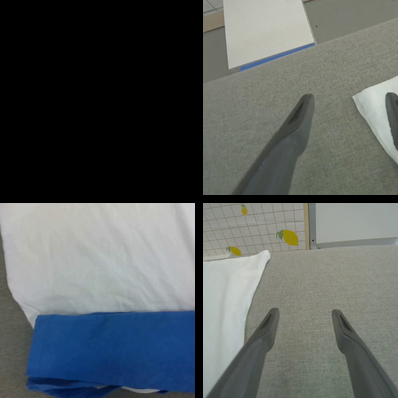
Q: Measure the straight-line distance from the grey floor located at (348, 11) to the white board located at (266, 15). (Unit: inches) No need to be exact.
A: 12 inches
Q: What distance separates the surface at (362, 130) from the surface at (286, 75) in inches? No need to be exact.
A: 4 inches
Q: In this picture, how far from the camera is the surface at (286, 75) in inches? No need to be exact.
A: 8 inches
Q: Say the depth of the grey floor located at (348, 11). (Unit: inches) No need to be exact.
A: 25 inches
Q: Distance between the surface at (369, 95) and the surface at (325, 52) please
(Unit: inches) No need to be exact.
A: 3 inches
